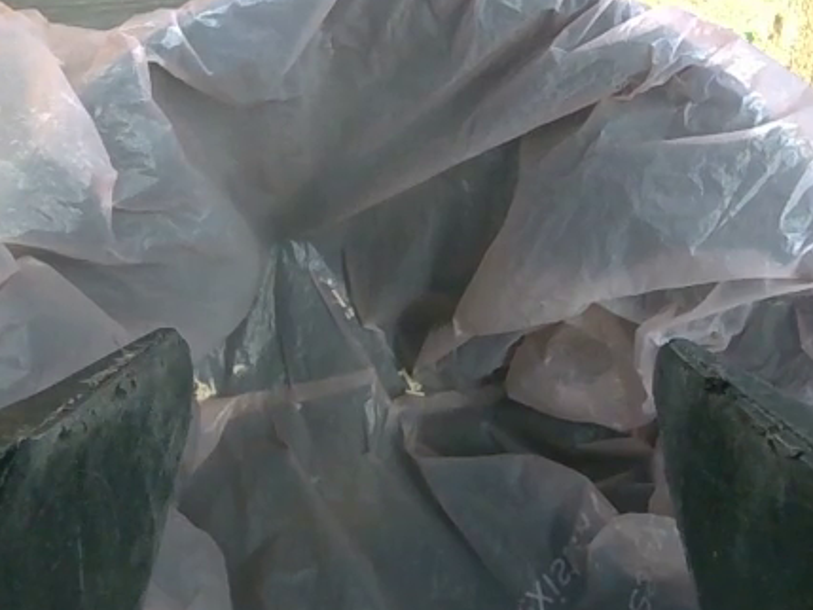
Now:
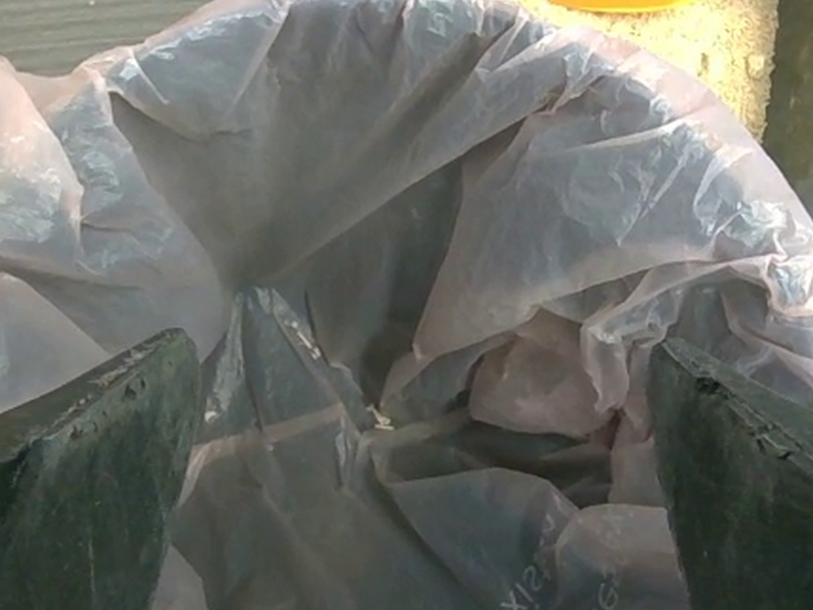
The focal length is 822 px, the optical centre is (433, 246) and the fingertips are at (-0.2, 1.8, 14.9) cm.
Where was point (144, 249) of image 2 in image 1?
[180, 231]
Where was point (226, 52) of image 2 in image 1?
[278, 19]
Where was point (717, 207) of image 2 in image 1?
[807, 223]
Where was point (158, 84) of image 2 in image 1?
[202, 54]
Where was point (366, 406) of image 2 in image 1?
[398, 370]
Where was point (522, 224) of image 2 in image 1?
[585, 218]
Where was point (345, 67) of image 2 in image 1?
[406, 35]
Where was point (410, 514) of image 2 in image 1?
[438, 490]
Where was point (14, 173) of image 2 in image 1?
[41, 155]
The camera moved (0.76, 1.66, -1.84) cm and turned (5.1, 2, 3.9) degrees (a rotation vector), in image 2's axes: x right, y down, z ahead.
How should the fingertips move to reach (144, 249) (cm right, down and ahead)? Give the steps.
Same point in image 1: (180, 231)
Lens distortion: small
Without the rotation = (180, 231) rotated by (-5.1, -2, -3.9) degrees = (149, 323)
Shift in y = 323 − 249 = 74 px
Pixels from centre = 323 − 246 = 77 px
Depth = (focal length × move down − pixels from centre × move ahead) ÷ shift = (822 × 1.66 − 77 × (-1.84)) ÷ 74 = (1364.52 − (-141.68)) ÷ 74 = 1506.2 ÷ 74 = 20.4 cm
Right of the camera = (x − centre x) × depth ÷ focal length = (144 − 433) × 20.4 ÷ 822 = -7.2 cm
Down from the camera = (y − centre y) × depth ÷ focal length = (249 − 246) × 20.4 ÷ 822 = 0.1 cm
Offset = (right, down, depth) − fingertips = (-7.2, 0.1, 20.4) − (-0.2, 1.8, 14.9) = (-7.0, -1.7, 5.5) cm
If I closed now, would that point be between the fingertips? no
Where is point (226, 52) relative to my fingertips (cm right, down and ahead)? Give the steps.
Same point in image 1: (278, 19)
Lens distortion: small
Without the rotation = (278, 19) rotated by (-5.1, -2, -3.9) degrees = (239, 106)
Shift in y = 106 − 52 = 54 px
Pixels from centre = 106 − 246 = -140 px
Depth = (focal length × move down − pixels from centre × move ahead) ÷ shift = (822 × 1.66 − (-140) × (-1.84)) ÷ 54 = (1364.52 − 257.6) ÷ 54 = 1106.92 ÷ 54 = 20.5 cm
Right of the camera = (x − centre x) × depth ÷ focal length = (226 − 433) × 20.5 ÷ 822 = -5.2 cm
Down from the camera = (y − centre y) × depth ÷ focal length = (52 − 246) × 20.5 ÷ 822 = -4.8 cm
Offset = (right, down, depth) − fingertips = (-5.2, -4.8, 20.5) − (-0.2, 1.8, 14.9) = (-5.0, -6.6, 5.6) cm
If I closed now, would that point be between the fingertips? no
